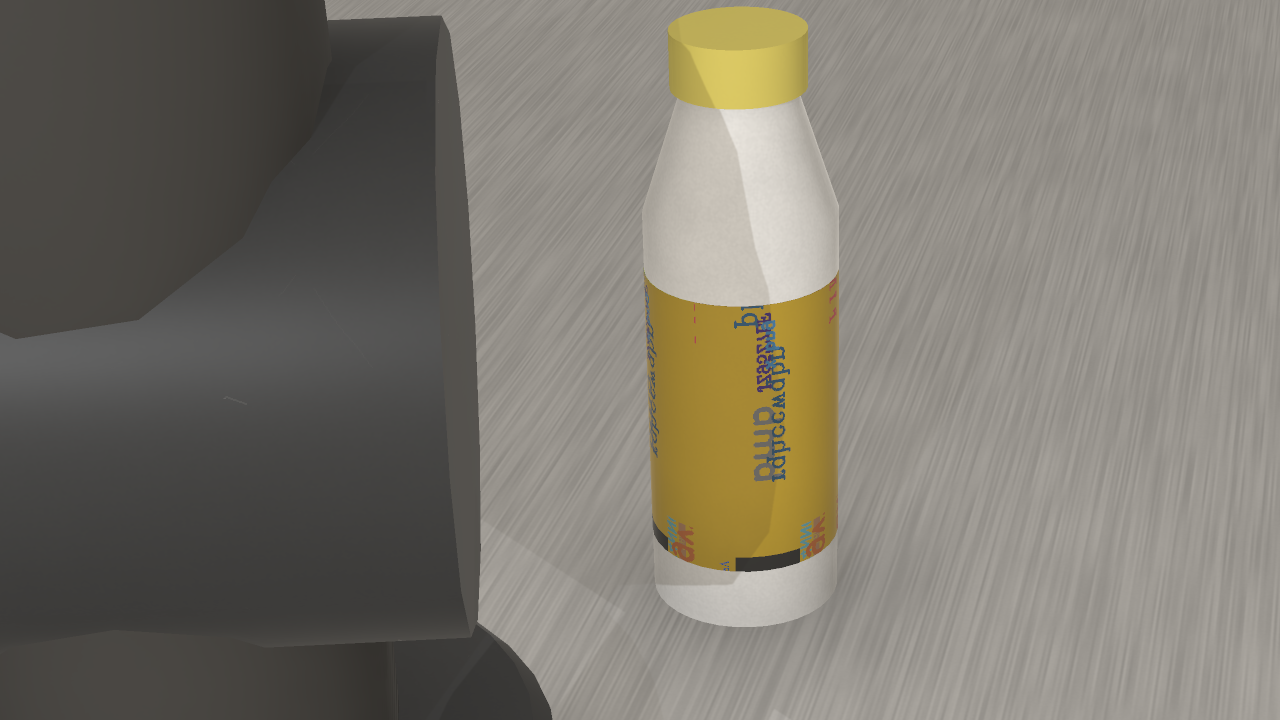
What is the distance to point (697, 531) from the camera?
528 mm

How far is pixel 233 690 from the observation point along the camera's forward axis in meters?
0.39

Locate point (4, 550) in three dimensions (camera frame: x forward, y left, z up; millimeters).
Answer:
(361, 99, -30)

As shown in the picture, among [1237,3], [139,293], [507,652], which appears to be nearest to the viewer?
[139,293]

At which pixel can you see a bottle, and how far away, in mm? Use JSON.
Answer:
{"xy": [742, 328], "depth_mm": 502}

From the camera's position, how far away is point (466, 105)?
33.94 inches

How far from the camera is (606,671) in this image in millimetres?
521

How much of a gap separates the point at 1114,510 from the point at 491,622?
15.9 cm

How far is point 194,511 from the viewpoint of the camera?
35.8 centimetres

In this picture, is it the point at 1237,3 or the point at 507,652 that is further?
the point at 1237,3

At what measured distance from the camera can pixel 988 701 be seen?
506 millimetres

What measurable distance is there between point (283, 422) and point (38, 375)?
0.04 metres

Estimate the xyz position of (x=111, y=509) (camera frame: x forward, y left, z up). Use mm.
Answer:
(357, 81, -23)

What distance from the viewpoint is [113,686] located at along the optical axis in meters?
0.39

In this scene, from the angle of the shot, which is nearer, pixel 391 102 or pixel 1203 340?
pixel 391 102

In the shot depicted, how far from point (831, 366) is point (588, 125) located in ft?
1.10

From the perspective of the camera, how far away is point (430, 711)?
44.8 centimetres

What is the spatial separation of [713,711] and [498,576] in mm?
77
